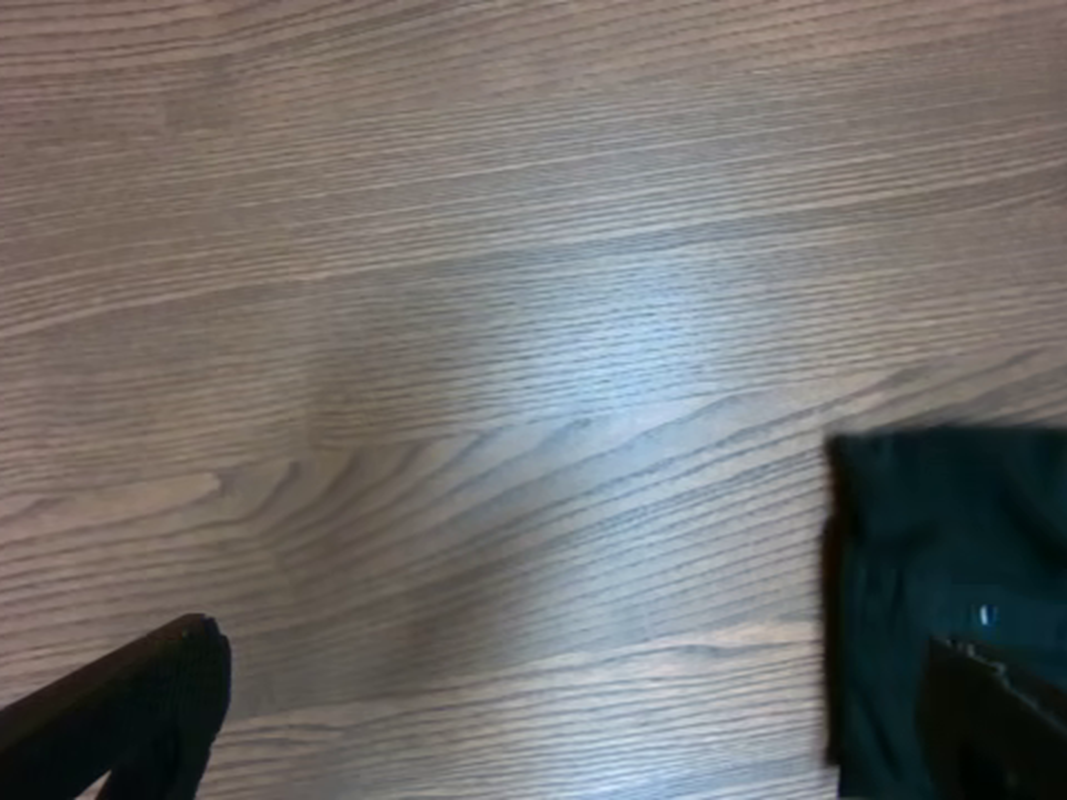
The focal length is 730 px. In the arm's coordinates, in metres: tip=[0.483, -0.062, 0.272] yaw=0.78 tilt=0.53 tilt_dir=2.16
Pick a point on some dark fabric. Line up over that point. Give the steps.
Dark fabric: at (1025, 532)
Spot straight below the gripper: (513, 501)
Offset right in the picture ≈ 0.277 m
Offset up in the picture ≈ -0.015 m
Picture right, in the arm's axes = (cos(yaw), sin(yaw)) = (cos(0.78), sin(0.78)) = (0.711, 0.703)
Picture up, in the arm's axes = (-sin(yaw), cos(yaw)) = (-0.703, 0.711)
Move = offset right * picture right + offset up * picture up = 0.277 * (0.711, 0.703) + (-0.015) * (-0.703, 0.711) = (0.207, 0.184) m
New position = tip + move = (0.483, -0.062) + (0.207, 0.184) = (0.690, 0.122) m
Distance to move = sqrt(0.207^2 + 0.184^2) = 0.277 m
Lined up before moving (within 0.02 m)? 0.277 >= 0.02, so no
